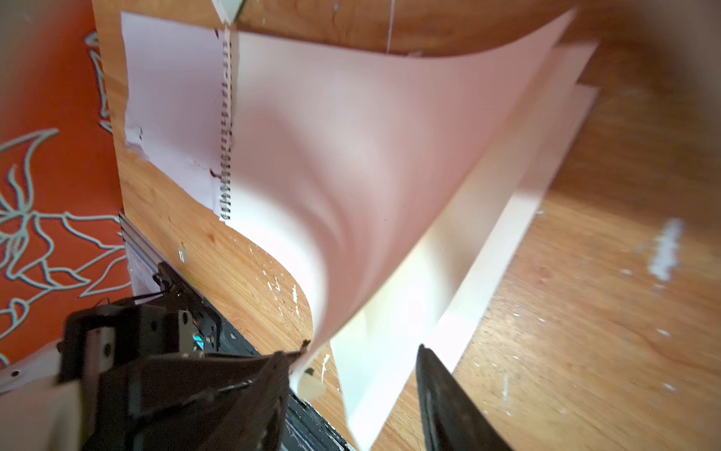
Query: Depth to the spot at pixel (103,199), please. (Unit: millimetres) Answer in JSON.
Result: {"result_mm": 550}
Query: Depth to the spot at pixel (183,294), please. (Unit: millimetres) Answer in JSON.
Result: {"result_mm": 432}
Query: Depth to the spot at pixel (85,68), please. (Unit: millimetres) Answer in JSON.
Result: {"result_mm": 464}
